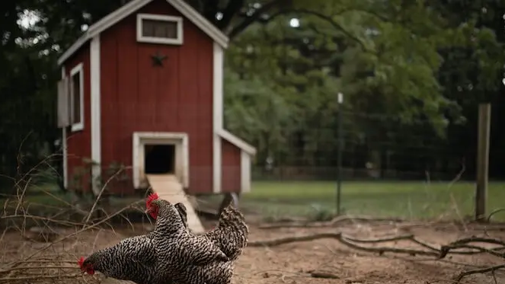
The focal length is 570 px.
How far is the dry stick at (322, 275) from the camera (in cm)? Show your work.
Edge pixels: (309, 274), (338, 276)
Actual span ≈ 26.1 cm
Apparent span = √((338 - 309)² + (276 - 274)²) = 29 px
Depth = focal length · actual span / apparent span = 570 · 26.1 / 29 = 513.0 cm
